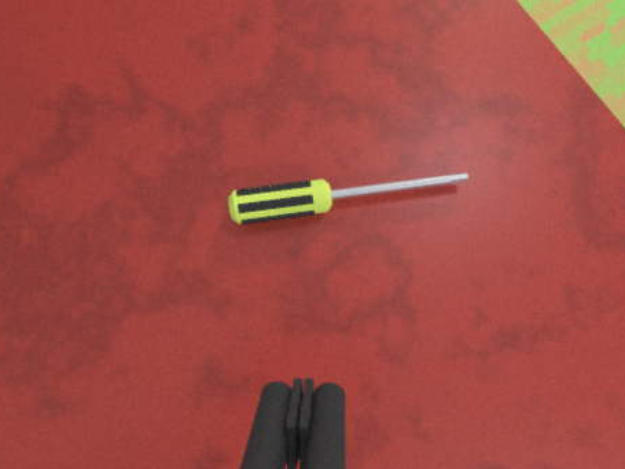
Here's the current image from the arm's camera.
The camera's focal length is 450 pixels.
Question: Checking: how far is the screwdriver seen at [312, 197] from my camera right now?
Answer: Around 0.236 meters.

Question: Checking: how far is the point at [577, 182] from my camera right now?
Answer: Around 0.258 meters.

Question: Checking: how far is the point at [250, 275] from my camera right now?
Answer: Around 0.247 meters.

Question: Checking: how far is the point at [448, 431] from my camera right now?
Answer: Around 0.229 meters.

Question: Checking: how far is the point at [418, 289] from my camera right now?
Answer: Around 0.245 meters.

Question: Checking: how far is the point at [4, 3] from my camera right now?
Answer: Around 0.281 meters.

